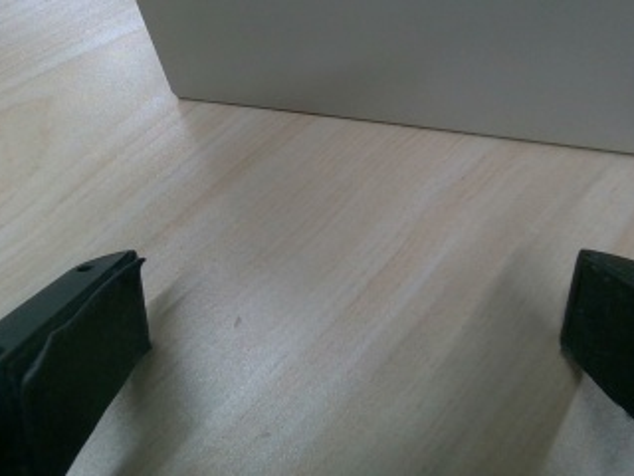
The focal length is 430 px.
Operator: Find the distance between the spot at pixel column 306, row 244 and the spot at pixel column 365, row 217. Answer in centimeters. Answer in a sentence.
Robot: Measured in 3D, the distance from the spot at pixel column 306, row 244 to the spot at pixel column 365, row 217 is 2 cm.
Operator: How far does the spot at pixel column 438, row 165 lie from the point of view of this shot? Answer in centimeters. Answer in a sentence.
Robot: In camera coordinates, the spot at pixel column 438, row 165 has a depth of 12 cm.
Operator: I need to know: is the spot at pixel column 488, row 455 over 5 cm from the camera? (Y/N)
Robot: Y.
